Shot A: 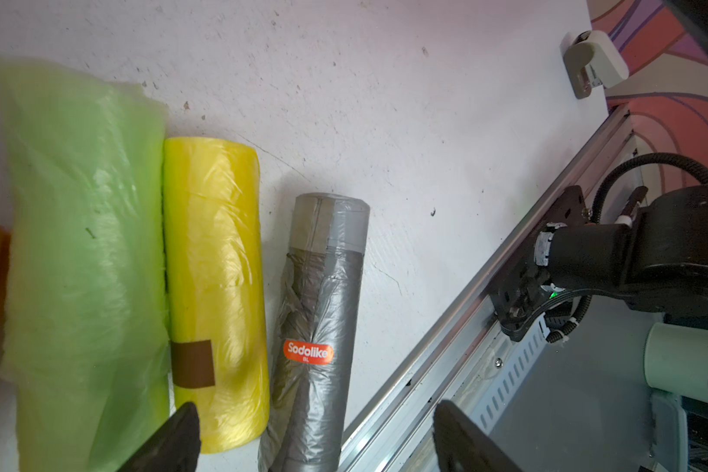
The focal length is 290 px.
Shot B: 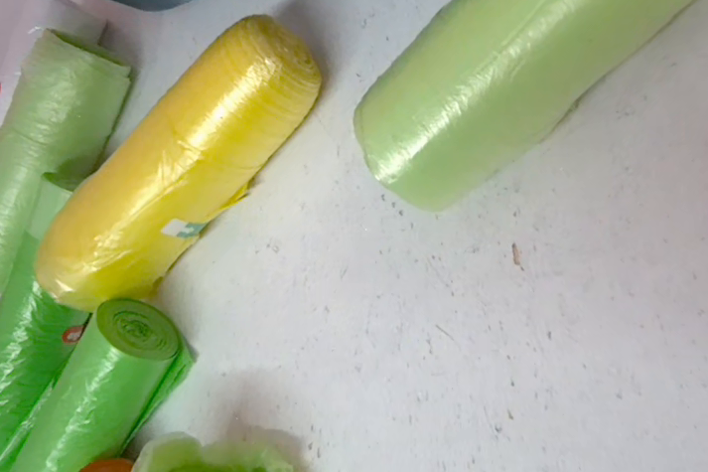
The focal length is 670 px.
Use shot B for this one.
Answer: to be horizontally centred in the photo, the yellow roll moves right.
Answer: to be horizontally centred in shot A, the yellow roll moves right.
